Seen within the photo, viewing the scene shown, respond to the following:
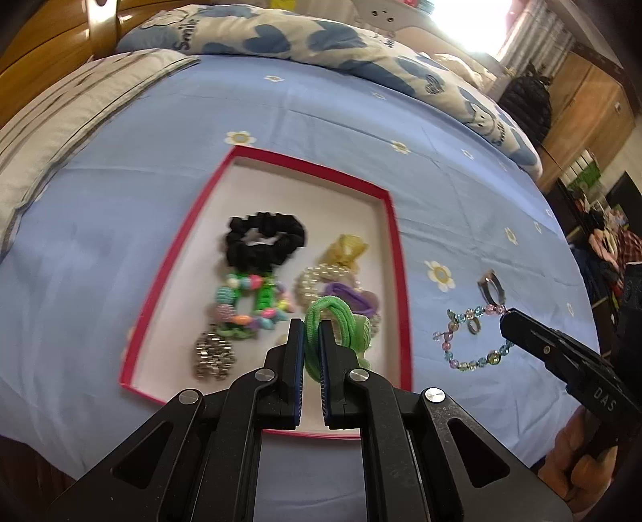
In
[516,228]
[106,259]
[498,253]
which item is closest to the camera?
[106,259]

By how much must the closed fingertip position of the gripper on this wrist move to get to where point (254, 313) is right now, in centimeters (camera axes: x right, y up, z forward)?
(-4.3, -0.4, 5.9)

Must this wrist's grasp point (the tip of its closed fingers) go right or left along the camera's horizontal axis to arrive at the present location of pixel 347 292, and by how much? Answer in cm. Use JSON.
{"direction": "right", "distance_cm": 3.3}

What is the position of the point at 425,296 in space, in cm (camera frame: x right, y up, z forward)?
(13.4, -3.7, 26.5)

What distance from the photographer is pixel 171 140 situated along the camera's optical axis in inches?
11.31

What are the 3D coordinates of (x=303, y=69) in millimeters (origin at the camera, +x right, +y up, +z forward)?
(-18, 593, 582)

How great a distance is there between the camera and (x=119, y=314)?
0.524 ft

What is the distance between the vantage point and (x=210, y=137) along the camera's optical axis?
30.9 cm

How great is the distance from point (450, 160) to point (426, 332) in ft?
1.598

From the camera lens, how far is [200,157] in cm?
28.3

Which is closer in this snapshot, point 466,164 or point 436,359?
point 436,359

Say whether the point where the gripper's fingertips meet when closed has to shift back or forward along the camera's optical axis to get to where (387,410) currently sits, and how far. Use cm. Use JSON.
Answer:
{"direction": "back", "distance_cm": 6.9}

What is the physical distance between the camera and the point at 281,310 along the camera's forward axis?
0.198 metres

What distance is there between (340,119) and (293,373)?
48.9 cm

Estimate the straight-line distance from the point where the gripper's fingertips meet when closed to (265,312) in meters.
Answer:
0.063

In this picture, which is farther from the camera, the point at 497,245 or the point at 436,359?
the point at 497,245

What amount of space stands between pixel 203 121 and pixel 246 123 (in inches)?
2.88

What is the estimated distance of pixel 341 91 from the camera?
0.542 metres

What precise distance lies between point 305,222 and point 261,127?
0.207 metres

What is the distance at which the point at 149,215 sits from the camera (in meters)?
0.218

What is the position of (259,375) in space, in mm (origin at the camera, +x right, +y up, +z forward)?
(-18, -39, 79)

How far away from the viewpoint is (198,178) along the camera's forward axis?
26.2 centimetres

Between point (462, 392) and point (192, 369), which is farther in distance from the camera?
point (462, 392)

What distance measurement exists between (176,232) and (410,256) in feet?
0.885

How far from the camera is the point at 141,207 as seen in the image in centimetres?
22.1

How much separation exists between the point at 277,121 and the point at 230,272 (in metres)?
0.303

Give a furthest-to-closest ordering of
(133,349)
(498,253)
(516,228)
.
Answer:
(516,228)
(498,253)
(133,349)
